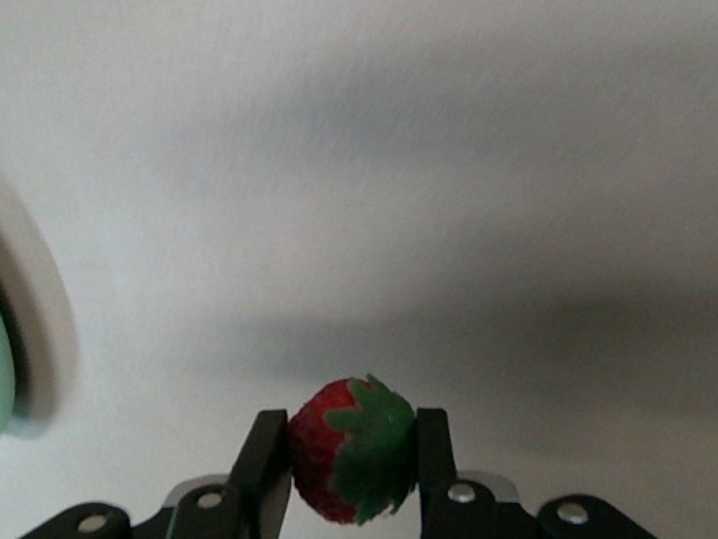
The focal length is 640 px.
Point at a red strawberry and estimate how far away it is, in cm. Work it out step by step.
Position in the image: (348, 450)
Edges: (348, 378), (361, 524)
Span in the image = sqrt((361 - 348)^2 + (524 - 378)^2) = 147 px
True span ≈ 3.3 cm
Distance = focal length * true span / span in the image = 640 * 3.3 / 147 = 14.4 cm
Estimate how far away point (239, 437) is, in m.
0.272
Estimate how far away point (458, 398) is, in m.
0.204
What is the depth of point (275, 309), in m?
0.235
